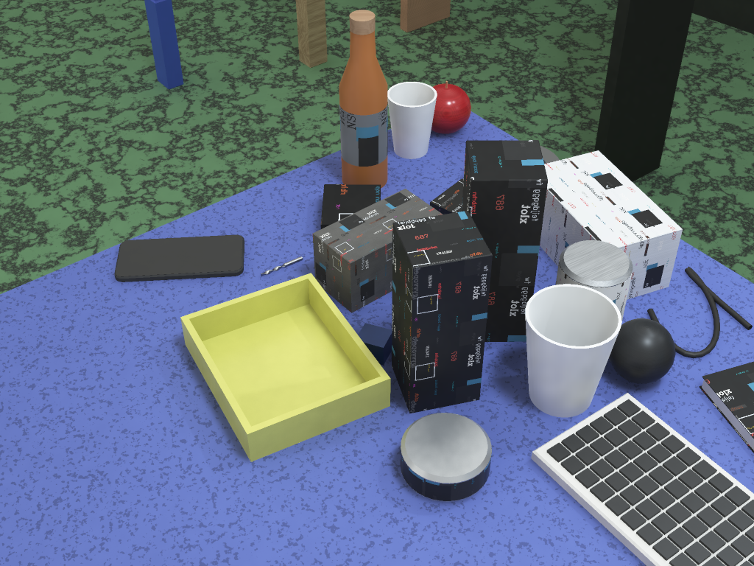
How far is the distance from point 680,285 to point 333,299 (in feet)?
1.311

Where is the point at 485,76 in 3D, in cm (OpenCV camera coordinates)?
(34.3, -65.3, 318.5)

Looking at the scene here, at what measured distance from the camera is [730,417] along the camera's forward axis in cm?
100.0

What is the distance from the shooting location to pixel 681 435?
0.991 m

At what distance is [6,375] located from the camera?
3.470 feet

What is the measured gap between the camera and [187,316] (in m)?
1.066

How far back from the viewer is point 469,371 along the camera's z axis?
0.996m

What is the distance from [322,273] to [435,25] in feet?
8.147

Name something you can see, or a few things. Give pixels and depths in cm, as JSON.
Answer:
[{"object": "cup", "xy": [565, 366], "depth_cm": 94.9}, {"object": "can", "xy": [445, 457], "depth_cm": 92.7}]

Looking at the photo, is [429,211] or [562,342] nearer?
[562,342]

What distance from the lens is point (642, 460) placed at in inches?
37.22

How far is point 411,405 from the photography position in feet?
3.301

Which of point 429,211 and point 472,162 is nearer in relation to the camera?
point 472,162

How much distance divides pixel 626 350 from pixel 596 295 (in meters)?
0.068

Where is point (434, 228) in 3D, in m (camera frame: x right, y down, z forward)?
(0.054, -0.051, 0.933)

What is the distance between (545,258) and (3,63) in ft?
8.496

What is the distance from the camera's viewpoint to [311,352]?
1.077 m

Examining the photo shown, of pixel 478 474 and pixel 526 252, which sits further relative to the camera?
pixel 526 252
